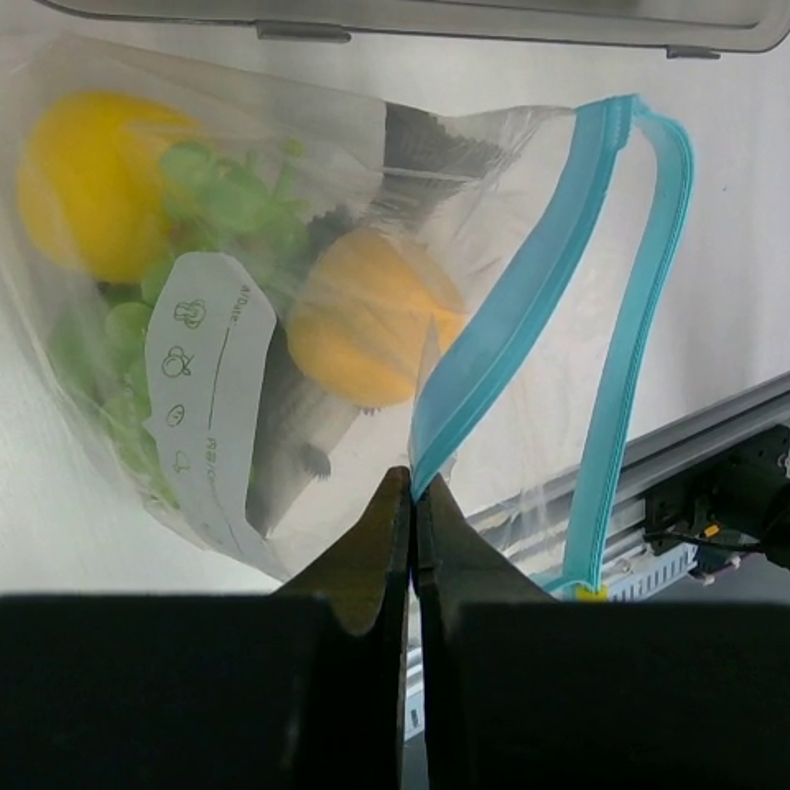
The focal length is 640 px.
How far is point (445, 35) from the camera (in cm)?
26.1
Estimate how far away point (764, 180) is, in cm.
53.2
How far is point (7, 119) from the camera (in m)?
0.266
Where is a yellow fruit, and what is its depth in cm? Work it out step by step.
Position in the image: (96, 173)
Edges: (76, 268), (121, 92)
Apparent span = √((121 - 76)² + (268 - 92)²) = 182 px
Real span ≈ 7.9 cm
Distance = focal length · real span / apparent span = 640 · 7.9 / 182 = 27.8 cm
